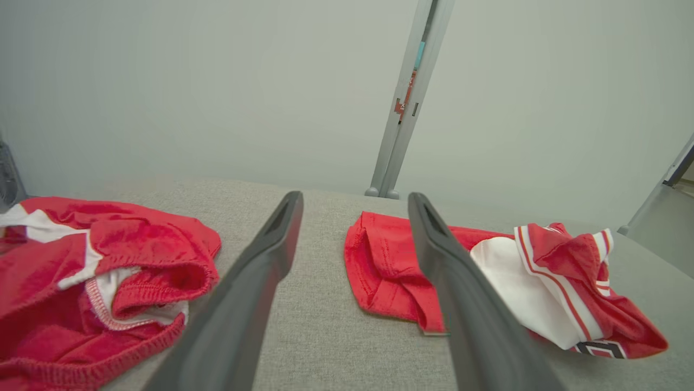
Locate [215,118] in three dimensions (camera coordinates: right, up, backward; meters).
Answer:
(-0.322, 0.169, -0.643)

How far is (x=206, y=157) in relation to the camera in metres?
0.687

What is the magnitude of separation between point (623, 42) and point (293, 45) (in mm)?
849

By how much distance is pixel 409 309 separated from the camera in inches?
9.63

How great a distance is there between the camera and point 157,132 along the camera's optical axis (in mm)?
644

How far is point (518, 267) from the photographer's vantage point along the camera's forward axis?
272mm

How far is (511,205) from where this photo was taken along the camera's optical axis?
33.68 inches

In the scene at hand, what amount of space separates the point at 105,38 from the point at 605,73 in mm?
1228

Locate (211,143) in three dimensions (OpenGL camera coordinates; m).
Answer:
(-0.347, 0.113, -0.670)

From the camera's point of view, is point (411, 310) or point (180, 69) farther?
point (180, 69)

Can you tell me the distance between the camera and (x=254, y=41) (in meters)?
0.575

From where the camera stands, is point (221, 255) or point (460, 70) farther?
point (460, 70)

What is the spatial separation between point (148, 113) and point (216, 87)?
183 millimetres

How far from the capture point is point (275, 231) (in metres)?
0.084

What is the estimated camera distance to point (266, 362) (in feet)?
0.632

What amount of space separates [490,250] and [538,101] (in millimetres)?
630

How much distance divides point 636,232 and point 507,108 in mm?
830

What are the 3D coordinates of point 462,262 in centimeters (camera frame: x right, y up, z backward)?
(3.2, -2.1, -7.2)

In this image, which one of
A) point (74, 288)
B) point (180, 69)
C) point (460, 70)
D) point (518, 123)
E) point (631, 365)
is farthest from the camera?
point (518, 123)

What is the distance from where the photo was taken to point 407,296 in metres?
0.257

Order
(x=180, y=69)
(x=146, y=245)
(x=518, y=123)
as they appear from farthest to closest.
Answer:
(x=518, y=123), (x=180, y=69), (x=146, y=245)

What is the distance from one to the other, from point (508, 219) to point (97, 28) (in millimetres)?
926
